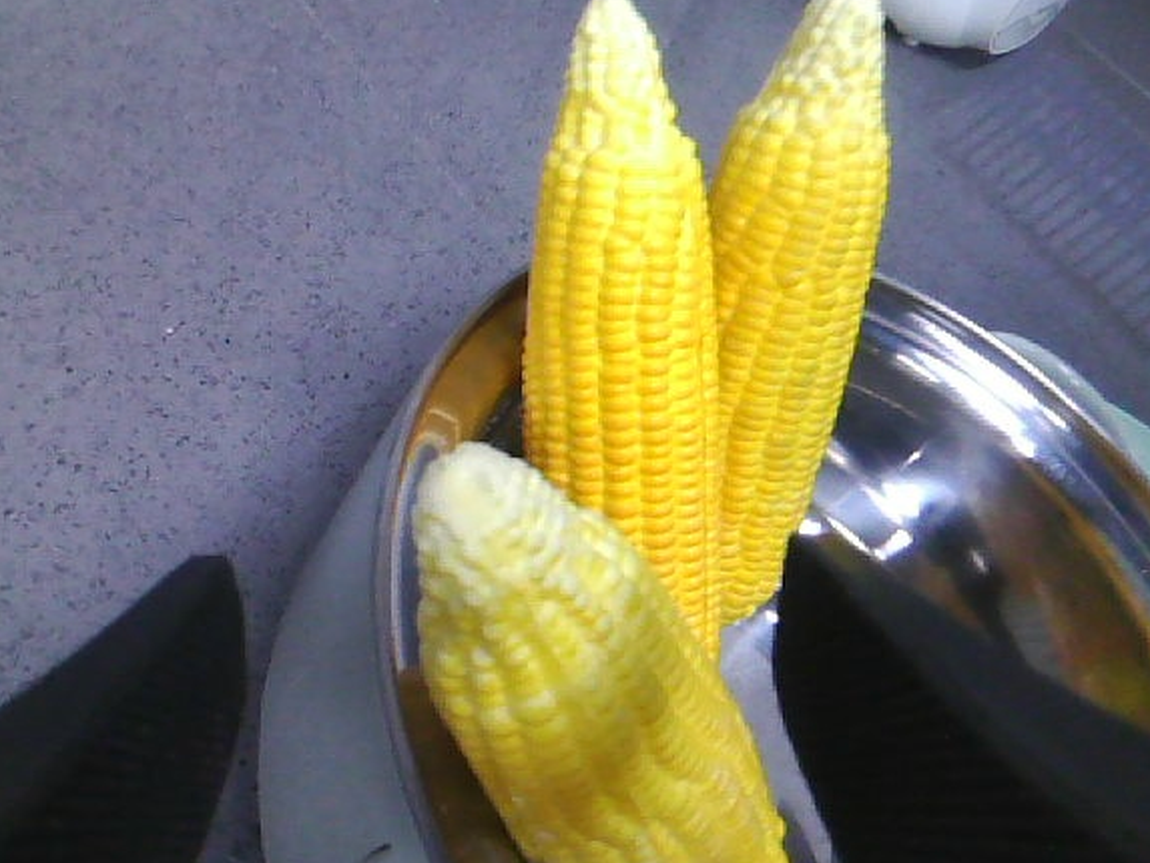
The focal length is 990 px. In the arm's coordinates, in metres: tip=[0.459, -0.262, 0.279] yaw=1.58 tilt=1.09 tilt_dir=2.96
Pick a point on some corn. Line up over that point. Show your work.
Corn: pixel (593, 717)
Going straight down, the gripper lands at: (302, 830)
Offset right in the picture ≈ 0.026 m
Offset up in the picture ≈ 0.000 m
Picture right, in the arm's axes = (cos(yaw), sin(yaw)) = (cos(1.58), sin(1.58)) = (-0.009, 1.000)
Picture up, in the arm's axes = (-sin(yaw), cos(yaw)) = (-1.000, -0.009)
Move = offset right × picture right + offset up × picture up = 0.026 × (-0.009, 1.000) + 0.000 × (-1.000, -0.009) = (0.000, 0.026) m
Target = tip + move = (0.459, -0.262) + (0.000, 0.026) = (0.459, -0.236) m
Distance to move = √(0.000² + 0.026²) = 0.026 m
Lined up before moving (within 0.02 m)? 0.026 ≥ 0.02, so no
